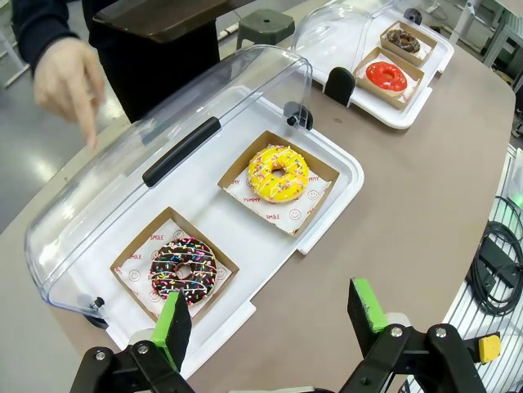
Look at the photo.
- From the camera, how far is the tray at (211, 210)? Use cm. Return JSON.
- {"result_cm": 45.0}
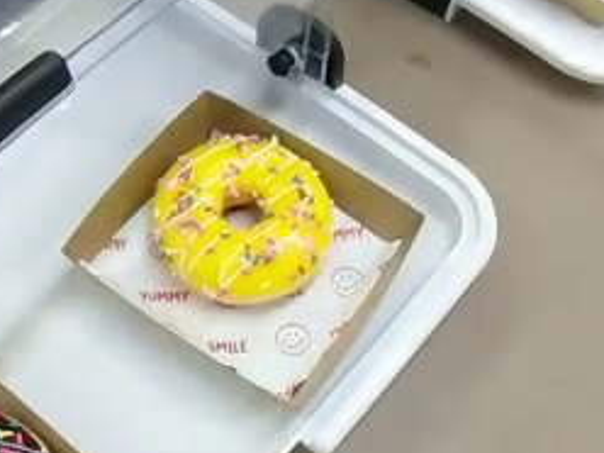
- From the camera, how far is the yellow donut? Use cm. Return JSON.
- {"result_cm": 43.4}
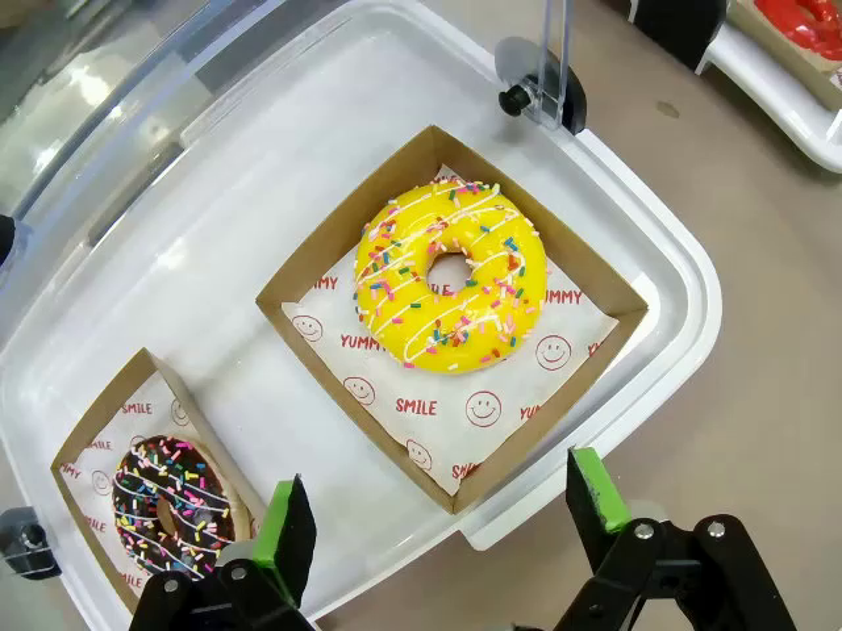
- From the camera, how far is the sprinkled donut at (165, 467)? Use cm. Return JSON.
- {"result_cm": 21.9}
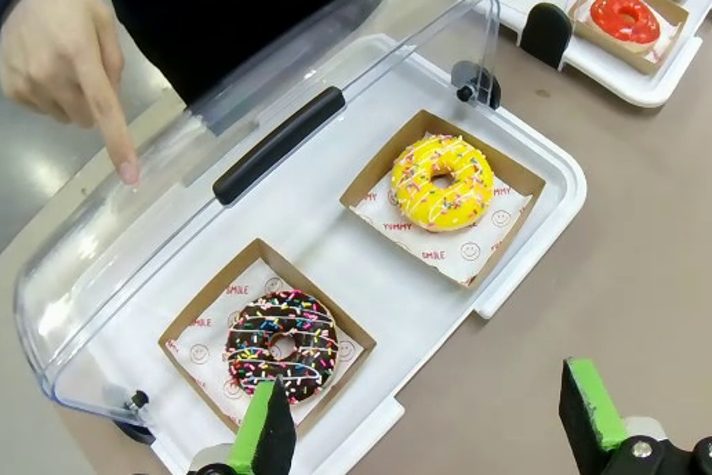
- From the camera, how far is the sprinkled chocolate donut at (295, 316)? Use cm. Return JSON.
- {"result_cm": 38.3}
